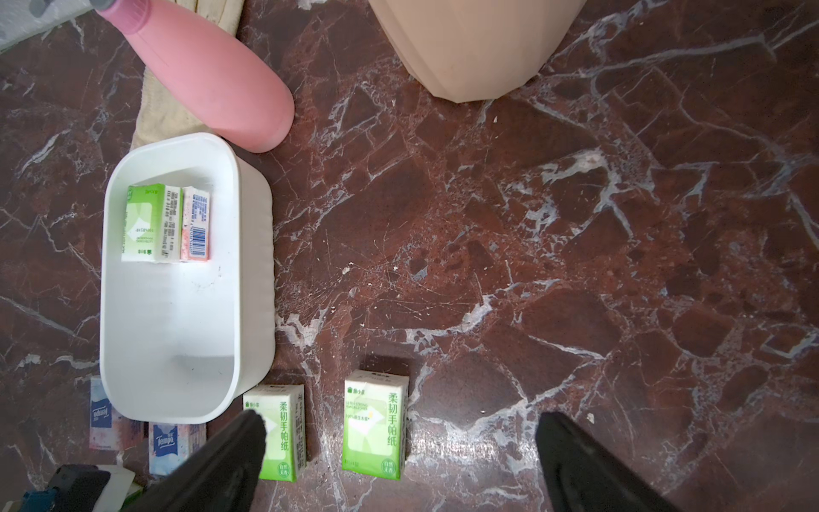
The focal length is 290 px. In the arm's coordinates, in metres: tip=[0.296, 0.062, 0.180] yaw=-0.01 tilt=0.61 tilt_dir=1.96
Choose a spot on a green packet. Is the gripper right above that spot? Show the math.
Green packet: pixel (373, 391)
Spot straight below the gripper: (451, 336)
Error right in the picture ≈ -0.065 m
Error up in the picture ≈ -0.044 m
Picture right, in the arm's axes = (cos(yaw), sin(yaw)) = (cos(-0.01), sin(-0.01)) = (1.000, -0.010)
Picture up, in the arm's axes = (-sin(yaw), cos(yaw)) = (0.010, 1.000)
Move = error right * picture right + error up * picture up = -0.065 * (1.000, -0.010) + (-0.044) * (0.010, 1.000) = (-0.065, -0.043) m
New position = tip + move = (0.296, 0.062) + (-0.065, -0.043) = (0.231, 0.019) m
Distance to move = sqrt((-0.065)^2 + (-0.043)^2) = 0.078 m
Lined up (within 0.02 m)? 0.078 >= 0.02, so no
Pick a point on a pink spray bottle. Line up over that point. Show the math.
Pink spray bottle: pixel (214, 75)
Spot straight below the gripper: (451, 336)
Error right in the picture ≈ -0.188 m
Error up in the picture ≈ 0.206 m
Picture right, in the arm's axes = (cos(yaw), sin(yaw)) = (cos(-0.01), sin(-0.01)) = (1.000, -0.010)
Picture up, in the arm's axes = (-sin(yaw), cos(yaw)) = (0.010, 1.000)
Move = error right * picture right + error up * picture up = -0.188 * (1.000, -0.010) + 0.206 * (0.010, 1.000) = (-0.186, 0.208) m
New position = tip + move = (0.296, 0.062) + (-0.186, 0.208) = (0.110, 0.270) m
Distance to move = sqrt((-0.186)^2 + 0.208^2) = 0.279 m
Lined up already (within 0.02 m)? 0.279 >= 0.02, so no
